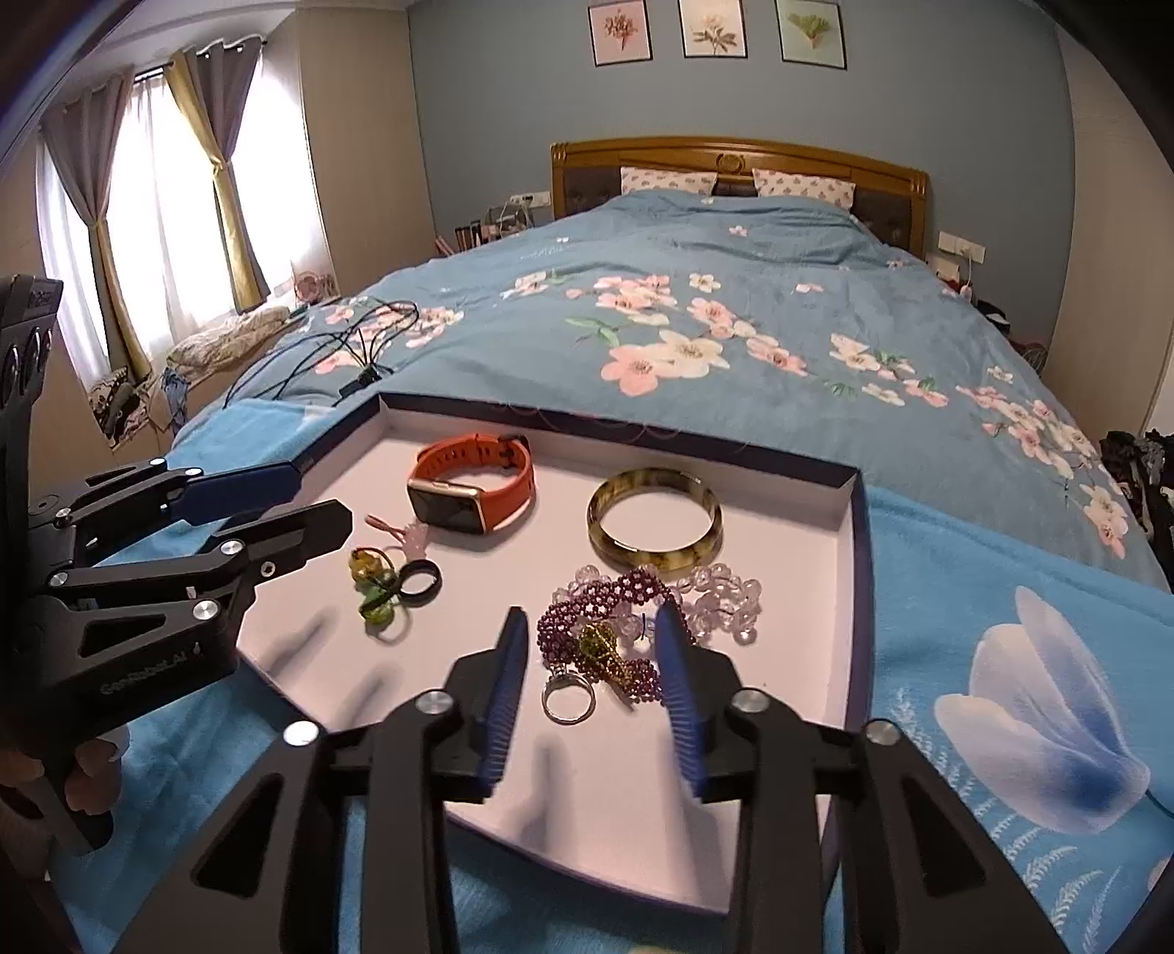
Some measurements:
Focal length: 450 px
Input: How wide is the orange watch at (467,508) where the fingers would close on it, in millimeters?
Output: 63 mm
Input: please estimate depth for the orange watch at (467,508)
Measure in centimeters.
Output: 20.2 cm
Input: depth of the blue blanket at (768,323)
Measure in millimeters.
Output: 647 mm
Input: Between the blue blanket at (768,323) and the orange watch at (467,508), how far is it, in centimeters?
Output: 63.9 cm
